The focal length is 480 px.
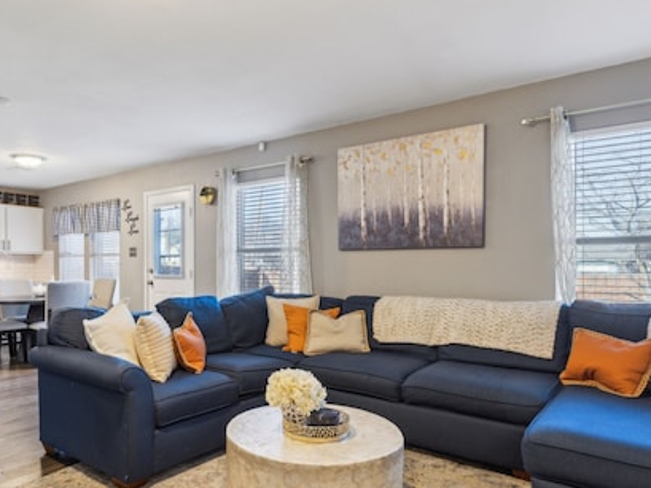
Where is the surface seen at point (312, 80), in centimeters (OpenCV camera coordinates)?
(-11, -114, 347)

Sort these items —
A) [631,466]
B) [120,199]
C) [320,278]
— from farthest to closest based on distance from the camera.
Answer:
1. [120,199]
2. [320,278]
3. [631,466]

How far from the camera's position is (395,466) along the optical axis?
1.91 meters

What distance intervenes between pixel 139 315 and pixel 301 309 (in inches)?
51.3

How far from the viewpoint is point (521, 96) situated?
3783 millimetres

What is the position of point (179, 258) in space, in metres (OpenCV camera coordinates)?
(-1.78, 0.17, 5.65)

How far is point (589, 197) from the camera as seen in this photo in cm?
357

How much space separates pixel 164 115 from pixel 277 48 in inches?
61.4

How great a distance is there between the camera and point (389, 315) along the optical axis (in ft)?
12.3

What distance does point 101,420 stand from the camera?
2352 millimetres

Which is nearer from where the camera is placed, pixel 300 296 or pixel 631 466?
pixel 631 466

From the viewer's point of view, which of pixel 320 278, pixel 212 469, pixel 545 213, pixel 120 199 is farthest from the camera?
pixel 120 199

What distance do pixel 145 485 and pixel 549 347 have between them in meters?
2.50

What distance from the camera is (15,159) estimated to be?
517 cm

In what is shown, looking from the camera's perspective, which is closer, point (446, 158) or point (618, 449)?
point (618, 449)

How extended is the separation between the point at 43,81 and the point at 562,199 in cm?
365

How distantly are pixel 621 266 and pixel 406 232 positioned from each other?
1.45 metres

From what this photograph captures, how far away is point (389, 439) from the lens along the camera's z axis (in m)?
2.03

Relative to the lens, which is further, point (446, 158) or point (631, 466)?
point (446, 158)

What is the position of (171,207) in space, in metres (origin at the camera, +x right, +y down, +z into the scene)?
(-1.90, -0.45, 5.75)

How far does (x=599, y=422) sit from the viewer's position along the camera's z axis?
2163 millimetres

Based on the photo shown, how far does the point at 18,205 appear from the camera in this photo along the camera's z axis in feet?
23.4

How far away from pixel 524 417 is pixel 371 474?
1.17 metres
